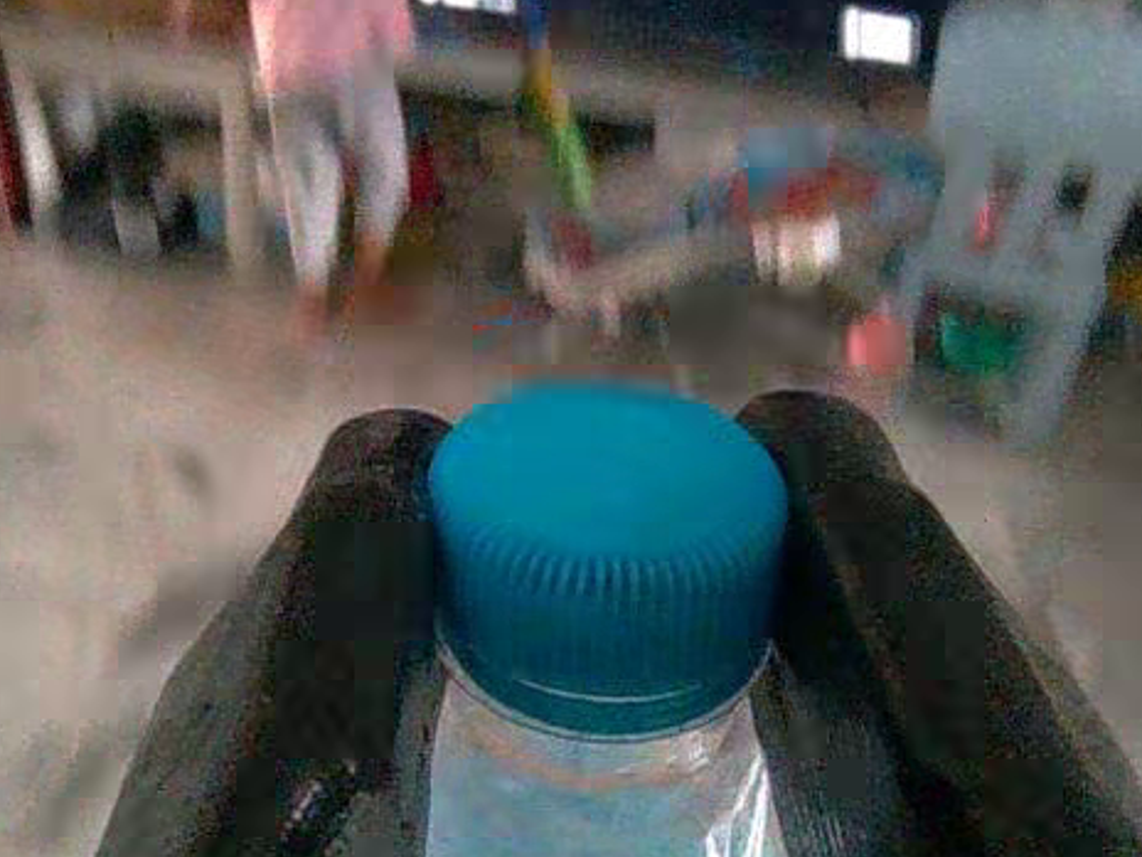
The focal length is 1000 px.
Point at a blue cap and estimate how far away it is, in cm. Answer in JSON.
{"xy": [606, 513], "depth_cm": 7.4}
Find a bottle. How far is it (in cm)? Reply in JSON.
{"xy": [601, 845], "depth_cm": 10.3}
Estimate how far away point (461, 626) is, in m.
0.08
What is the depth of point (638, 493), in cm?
7.6
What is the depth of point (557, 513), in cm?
7.4
